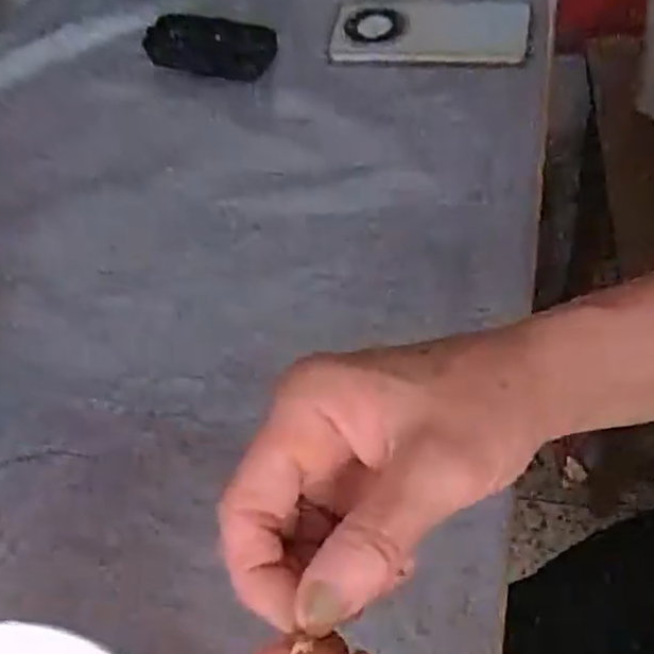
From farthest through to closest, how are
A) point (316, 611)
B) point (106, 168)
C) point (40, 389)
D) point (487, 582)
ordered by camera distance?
1. point (106, 168)
2. point (40, 389)
3. point (487, 582)
4. point (316, 611)

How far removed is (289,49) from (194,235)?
196mm

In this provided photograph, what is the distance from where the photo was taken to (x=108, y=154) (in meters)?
0.610

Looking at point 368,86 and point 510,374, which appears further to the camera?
point 368,86

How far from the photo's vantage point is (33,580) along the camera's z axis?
0.420m

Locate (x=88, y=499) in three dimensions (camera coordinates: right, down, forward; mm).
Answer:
(-137, 100, 448)

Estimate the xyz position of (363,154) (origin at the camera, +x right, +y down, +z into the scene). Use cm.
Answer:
(2.8, -12.5, 58.7)

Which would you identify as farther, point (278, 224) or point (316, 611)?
point (278, 224)

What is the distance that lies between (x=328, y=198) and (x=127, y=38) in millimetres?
238

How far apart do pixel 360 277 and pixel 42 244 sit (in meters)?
0.227

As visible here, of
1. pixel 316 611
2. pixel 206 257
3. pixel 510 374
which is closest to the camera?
pixel 316 611

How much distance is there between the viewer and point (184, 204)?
583 millimetres

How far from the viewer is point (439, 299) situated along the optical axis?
511mm

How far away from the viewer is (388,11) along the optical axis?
2.191 feet

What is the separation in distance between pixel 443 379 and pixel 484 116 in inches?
16.36

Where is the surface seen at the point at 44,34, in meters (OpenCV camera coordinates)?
(-0.241, -0.248, 0.714)

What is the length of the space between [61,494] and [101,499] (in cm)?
2.4

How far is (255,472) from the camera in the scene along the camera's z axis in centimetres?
24.0

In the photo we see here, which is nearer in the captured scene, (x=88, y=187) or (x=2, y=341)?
(x=2, y=341)

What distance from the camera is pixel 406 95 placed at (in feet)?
2.036

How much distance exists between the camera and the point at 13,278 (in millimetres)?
552

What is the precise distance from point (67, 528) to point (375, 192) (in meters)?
0.306

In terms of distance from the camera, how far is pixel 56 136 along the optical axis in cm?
62.8
